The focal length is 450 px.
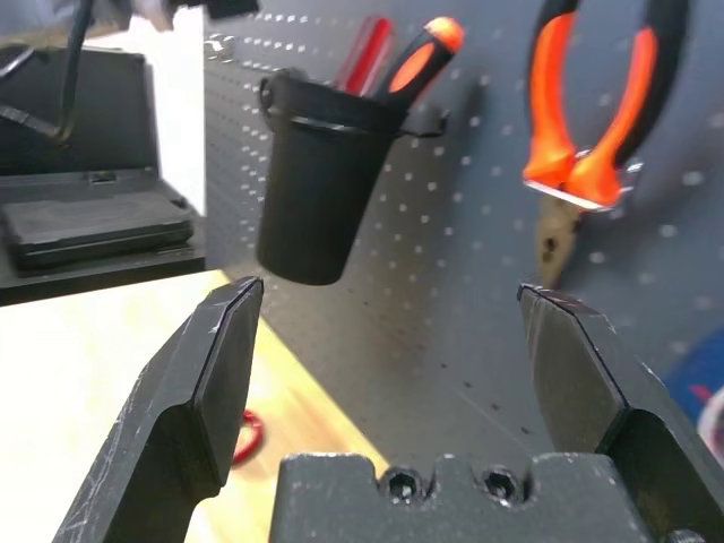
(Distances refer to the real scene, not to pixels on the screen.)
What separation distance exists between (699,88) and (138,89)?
1450mm

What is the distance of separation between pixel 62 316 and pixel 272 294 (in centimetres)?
25.2

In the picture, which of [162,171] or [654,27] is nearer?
[654,27]

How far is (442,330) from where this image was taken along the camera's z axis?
33.0 cm

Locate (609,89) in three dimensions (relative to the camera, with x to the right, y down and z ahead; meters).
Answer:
(0.123, -0.086, 0.214)

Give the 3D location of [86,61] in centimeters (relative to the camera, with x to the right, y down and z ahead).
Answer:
(-73.4, -56.7, 122.1)

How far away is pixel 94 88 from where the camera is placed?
1.247 metres

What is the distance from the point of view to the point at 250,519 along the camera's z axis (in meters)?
0.347

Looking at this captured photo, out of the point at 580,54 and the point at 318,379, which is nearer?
the point at 580,54

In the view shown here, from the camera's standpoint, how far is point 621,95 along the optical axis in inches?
8.29

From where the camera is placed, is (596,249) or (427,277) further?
(427,277)

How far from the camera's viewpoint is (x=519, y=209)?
264 millimetres

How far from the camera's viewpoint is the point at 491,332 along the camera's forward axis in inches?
11.59

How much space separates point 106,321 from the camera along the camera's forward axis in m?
0.540

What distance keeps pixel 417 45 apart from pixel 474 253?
131mm

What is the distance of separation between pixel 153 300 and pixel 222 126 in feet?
0.829

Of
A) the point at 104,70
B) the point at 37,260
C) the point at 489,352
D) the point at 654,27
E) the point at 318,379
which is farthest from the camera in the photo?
the point at 104,70

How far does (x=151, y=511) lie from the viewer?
0.073 meters

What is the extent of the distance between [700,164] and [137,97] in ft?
4.778

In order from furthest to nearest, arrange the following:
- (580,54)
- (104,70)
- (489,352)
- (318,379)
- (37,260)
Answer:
(104,70), (37,260), (318,379), (489,352), (580,54)

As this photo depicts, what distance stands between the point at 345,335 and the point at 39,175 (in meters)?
1.202

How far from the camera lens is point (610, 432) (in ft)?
0.262

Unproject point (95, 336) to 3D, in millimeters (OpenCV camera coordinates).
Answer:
(-298, 78, 512)
